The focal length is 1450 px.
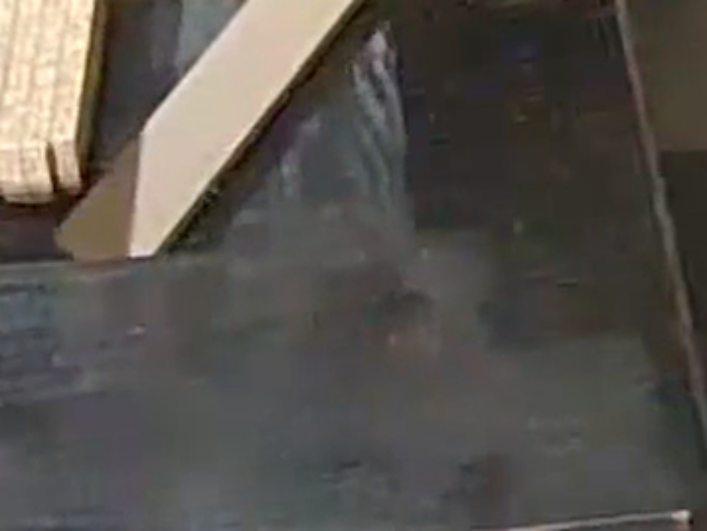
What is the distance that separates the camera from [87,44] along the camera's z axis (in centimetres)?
85.5

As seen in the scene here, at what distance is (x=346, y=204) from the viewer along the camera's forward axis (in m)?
0.891

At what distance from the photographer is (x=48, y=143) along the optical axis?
0.823 m

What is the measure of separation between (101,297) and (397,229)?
0.399 meters

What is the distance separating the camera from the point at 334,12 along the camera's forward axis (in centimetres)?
92.2

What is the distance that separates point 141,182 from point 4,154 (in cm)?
8.3

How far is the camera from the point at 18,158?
2.712 feet

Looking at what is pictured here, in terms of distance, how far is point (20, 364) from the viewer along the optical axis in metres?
0.479

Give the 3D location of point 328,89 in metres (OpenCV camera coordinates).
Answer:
(-0.016, -0.109, 0.909)

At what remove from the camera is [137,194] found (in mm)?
854

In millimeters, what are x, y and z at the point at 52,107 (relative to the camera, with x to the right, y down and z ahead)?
(-175, -92, 834)

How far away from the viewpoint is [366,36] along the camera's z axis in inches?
36.31

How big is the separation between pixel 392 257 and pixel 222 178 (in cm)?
11.5

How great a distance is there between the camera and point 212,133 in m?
0.879

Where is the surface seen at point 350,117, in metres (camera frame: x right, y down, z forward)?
(-0.003, -0.092, 0.907)
